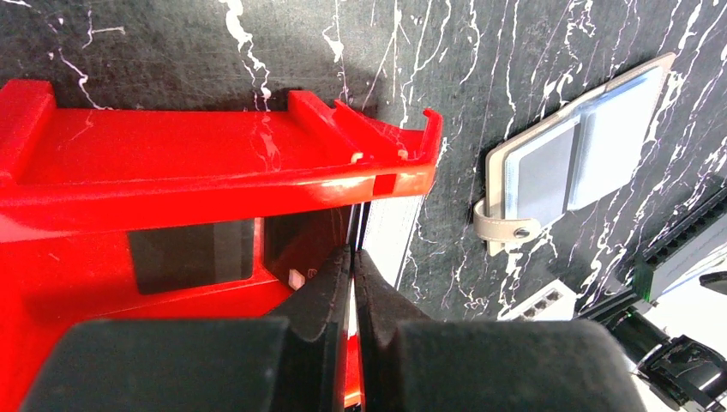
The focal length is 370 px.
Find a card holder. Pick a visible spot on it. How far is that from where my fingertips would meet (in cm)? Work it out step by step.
Where the fingertips would meet: at (350, 253), depth ≈ 14.9 cm
Card holder: at (567, 162), depth ≈ 25.8 cm
Forward = object depth - fingertip depth = 25.8 - 14.9 = 10.9 cm
Right of the fingertips ≈ 15.0 cm
Down from the fingertips ≈ -5.1 cm
Total distance = √(forward² + right² + down²) = √(10.9² + 15.0² + (-5.1)²) = 19.2 cm
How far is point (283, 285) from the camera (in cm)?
20.2
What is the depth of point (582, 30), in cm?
21.3
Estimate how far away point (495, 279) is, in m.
0.334
